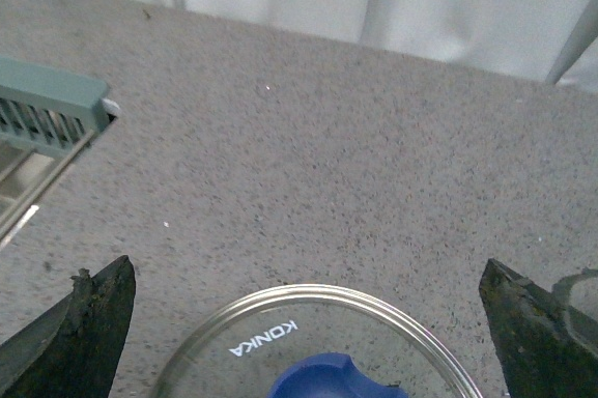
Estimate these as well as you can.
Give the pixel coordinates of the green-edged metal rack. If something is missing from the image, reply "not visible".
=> x=7, y=149
